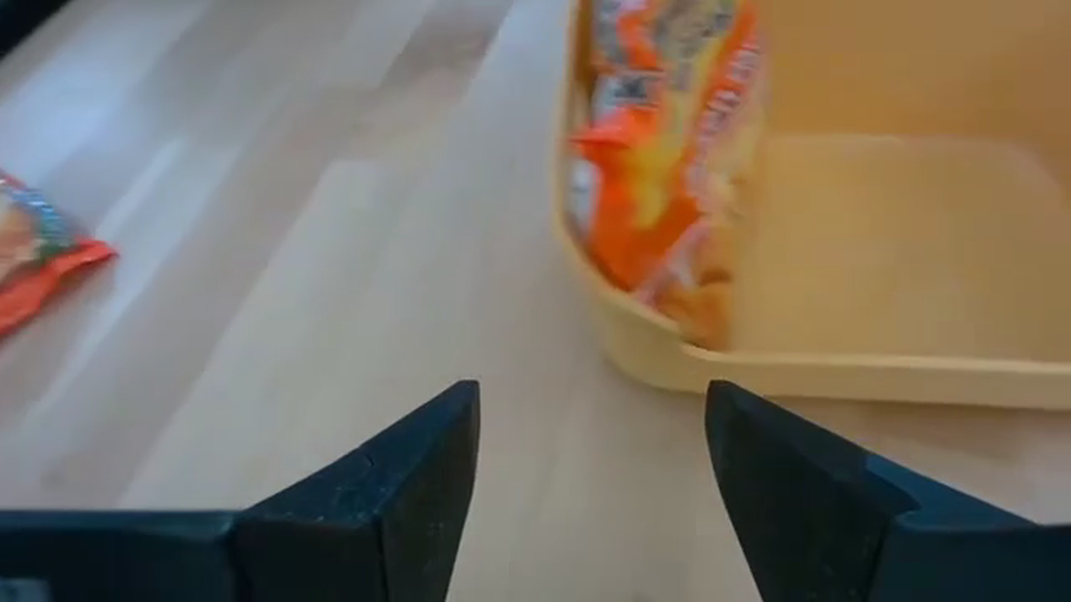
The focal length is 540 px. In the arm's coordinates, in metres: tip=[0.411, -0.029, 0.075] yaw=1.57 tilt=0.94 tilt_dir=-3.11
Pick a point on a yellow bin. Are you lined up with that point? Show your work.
Yellow bin: at (901, 295)
Going straight down, the gripper lands at: (584, 498)
Gap right in the image ≈ 0.120 m
Gap up in the image ≈ 0.069 m
Image right, in the arm's axes = (cos(yaw), sin(yaw)) = (cos(1.57), sin(1.57)) = (0.001, 1.000)
Image up, in the arm's axes = (-sin(yaw), cos(yaw)) = (-1.000, 0.001)
Move = gap right * image right + gap up * image up = 0.120 * (0.001, 1.000) + 0.069 * (-1.000, 0.001) = (-0.069, 0.120) m
Target = tip + move = (0.411, -0.029) + (-0.069, 0.120) = (0.342, 0.091) m
Distance to move = sqrt((-0.069)^2 + 0.120^2) = 0.138 m
Lined up (within 0.02 m)? 0.138 >= 0.02, so no
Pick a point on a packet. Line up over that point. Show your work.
Packet: at (46, 249)
Going straight down, the gripper lands at: (584, 498)
Gap right in the image ≈ -0.221 m
Gap up in the image ≈ 0.099 m
Image right, in the arm's axes = (cos(yaw), sin(yaw)) = (cos(1.57), sin(1.57)) = (0.001, 1.000)
Image up, in the arm's axes = (-sin(yaw), cos(yaw)) = (-1.000, 0.001)
Move = gap right * image right + gap up * image up = -0.221 * (0.001, 1.000) + 0.099 * (-1.000, 0.001) = (-0.099, -0.221) m
Target = tip + move = (0.411, -0.029) + (-0.099, -0.221) = (0.312, -0.250) m
Distance to move = sqrt((-0.099)^2 + (-0.221)^2) = 0.242 m
Lined up to begin with (within 0.02 m)? 0.242 >= 0.02, so no
